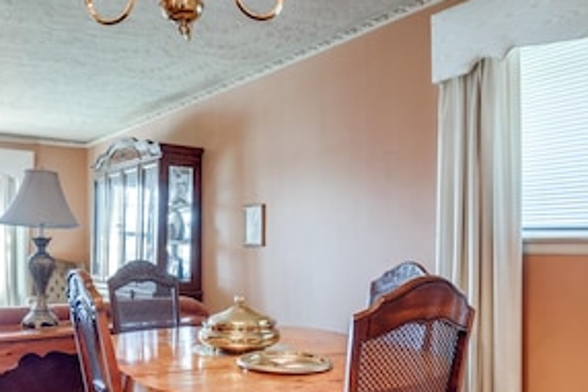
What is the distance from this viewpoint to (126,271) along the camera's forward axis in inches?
120

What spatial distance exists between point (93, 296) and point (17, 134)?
5673 millimetres

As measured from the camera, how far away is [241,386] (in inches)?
62.7

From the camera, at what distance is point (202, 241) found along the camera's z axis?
192 inches

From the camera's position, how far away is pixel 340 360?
2.03m

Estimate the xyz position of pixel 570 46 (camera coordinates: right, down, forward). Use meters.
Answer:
(1.17, -0.63, 2.73)

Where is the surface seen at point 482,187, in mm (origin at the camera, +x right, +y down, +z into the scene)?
(822, -28, 2762)

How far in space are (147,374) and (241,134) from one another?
299 cm

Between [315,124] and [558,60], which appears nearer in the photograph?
[558,60]

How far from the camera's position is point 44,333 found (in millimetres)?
2933

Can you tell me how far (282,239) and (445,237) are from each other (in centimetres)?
143

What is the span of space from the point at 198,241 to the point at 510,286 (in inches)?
110

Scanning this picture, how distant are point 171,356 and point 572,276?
1.66 m

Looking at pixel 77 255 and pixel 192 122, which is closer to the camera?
pixel 192 122

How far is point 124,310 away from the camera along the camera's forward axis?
9.87ft

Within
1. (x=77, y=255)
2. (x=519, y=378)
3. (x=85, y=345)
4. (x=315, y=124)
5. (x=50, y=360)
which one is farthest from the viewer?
(x=77, y=255)

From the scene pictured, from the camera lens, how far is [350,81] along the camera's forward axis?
143 inches

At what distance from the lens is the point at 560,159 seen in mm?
2731

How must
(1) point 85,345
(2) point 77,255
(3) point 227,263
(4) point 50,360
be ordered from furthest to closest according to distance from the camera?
(2) point 77,255
(3) point 227,263
(4) point 50,360
(1) point 85,345

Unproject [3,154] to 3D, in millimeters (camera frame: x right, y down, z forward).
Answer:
(-3321, -458, 6704)

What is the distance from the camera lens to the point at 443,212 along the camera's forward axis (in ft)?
9.53

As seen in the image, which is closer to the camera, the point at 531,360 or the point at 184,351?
the point at 184,351

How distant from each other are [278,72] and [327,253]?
4.41ft
